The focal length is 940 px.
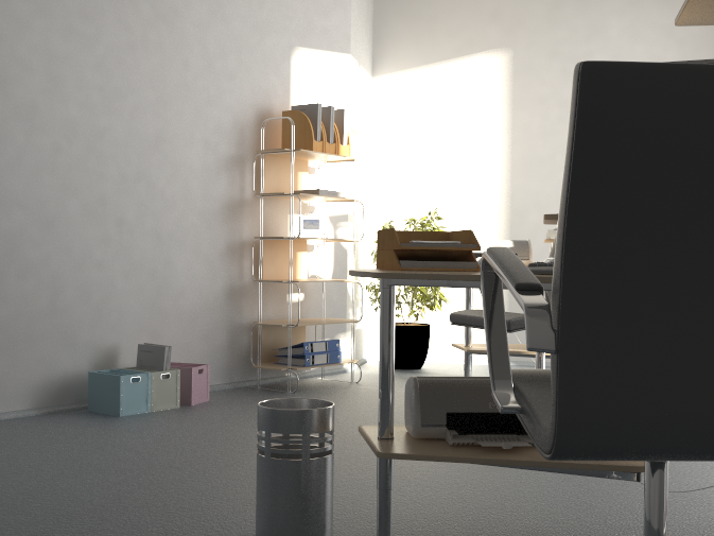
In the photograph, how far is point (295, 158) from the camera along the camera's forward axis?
5.77 metres

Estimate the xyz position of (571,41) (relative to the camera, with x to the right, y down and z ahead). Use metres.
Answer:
(1.56, -1.65, 6.82)

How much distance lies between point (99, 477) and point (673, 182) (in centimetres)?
247

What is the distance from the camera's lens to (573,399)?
1.40 meters

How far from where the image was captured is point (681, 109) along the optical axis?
1.32 m

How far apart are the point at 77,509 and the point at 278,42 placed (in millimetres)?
3633

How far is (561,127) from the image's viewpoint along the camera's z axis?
22.4ft

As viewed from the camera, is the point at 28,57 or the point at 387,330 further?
the point at 28,57

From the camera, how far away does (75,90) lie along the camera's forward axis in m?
4.64

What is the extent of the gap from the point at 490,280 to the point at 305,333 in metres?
4.17

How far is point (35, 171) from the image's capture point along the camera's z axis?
4472 millimetres

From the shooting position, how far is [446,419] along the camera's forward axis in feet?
8.17

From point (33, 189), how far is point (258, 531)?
2.57m

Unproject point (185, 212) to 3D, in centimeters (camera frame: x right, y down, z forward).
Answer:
(-95, -30, 521)

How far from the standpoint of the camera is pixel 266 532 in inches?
97.4

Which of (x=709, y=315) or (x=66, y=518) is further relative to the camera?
(x=66, y=518)

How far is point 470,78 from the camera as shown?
6.96m

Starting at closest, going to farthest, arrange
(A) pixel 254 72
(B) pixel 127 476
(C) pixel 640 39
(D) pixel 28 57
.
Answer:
(B) pixel 127 476, (D) pixel 28 57, (A) pixel 254 72, (C) pixel 640 39

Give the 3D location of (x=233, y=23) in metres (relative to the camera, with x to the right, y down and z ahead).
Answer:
(-0.71, -1.42, 5.47)

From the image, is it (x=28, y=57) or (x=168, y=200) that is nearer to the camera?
(x=28, y=57)

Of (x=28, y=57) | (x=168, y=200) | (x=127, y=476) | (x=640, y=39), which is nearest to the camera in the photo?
(x=127, y=476)

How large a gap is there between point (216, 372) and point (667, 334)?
13.9 feet

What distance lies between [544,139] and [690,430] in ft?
18.5
